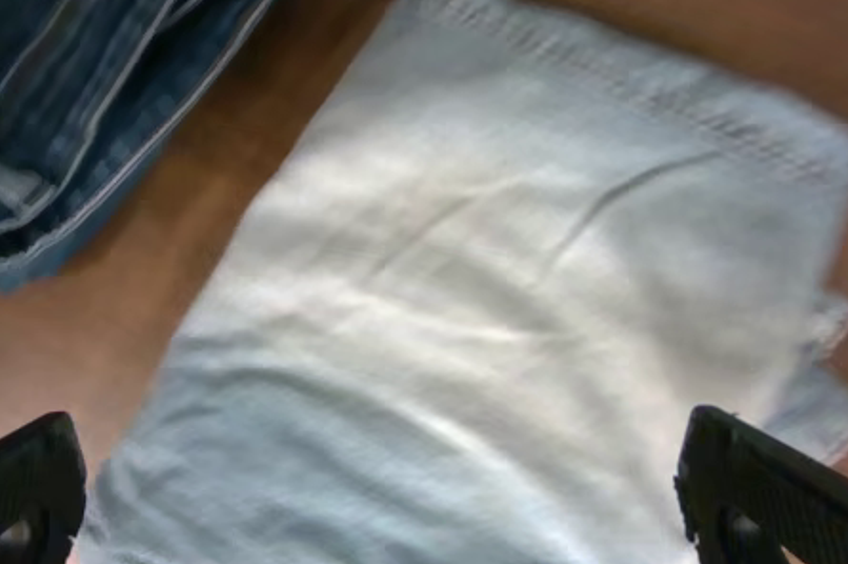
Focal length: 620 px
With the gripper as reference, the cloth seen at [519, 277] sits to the right.
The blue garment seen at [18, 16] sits 22.2 cm from the gripper's fingertips.
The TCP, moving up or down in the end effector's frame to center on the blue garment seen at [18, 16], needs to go 4.1 cm up.
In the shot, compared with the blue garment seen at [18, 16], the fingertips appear lower.
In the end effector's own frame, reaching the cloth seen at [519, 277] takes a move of 4.7 cm right, 4.1 cm down and 11.9 cm forward.
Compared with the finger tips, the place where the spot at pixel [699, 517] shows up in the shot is lower.
